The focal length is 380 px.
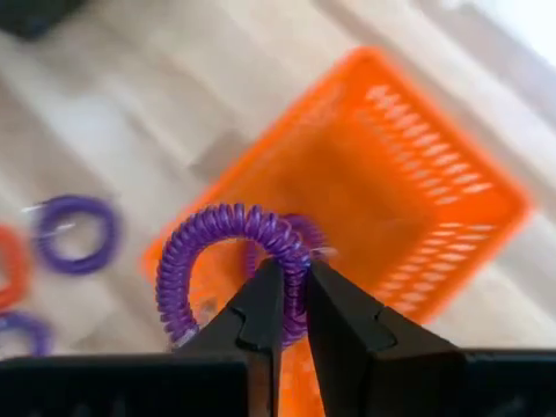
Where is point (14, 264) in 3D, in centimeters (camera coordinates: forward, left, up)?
(22.4, 16.4, -3.5)

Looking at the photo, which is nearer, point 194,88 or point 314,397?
point 314,397

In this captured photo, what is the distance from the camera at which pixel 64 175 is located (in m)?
0.23

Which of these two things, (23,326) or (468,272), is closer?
(468,272)

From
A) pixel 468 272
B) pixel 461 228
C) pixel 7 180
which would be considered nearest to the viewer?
pixel 468 272

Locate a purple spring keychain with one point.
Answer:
(220, 250)

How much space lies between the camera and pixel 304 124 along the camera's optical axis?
20.0 cm

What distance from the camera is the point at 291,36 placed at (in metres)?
0.24

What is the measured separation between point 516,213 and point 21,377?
0.20 metres

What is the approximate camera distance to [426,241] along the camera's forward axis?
0.22 metres

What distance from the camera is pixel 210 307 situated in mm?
219

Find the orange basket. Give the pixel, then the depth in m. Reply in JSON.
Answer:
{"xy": [407, 198], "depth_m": 0.232}

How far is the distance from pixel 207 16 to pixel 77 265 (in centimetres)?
18.1

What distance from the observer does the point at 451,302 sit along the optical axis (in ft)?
0.76

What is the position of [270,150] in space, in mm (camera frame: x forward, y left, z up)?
(188, 4, 29)

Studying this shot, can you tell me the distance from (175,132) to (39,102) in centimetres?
9.3

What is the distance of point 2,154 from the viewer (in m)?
0.23

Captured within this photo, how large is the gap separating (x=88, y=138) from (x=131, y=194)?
0.05 m

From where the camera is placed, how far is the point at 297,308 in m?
0.10
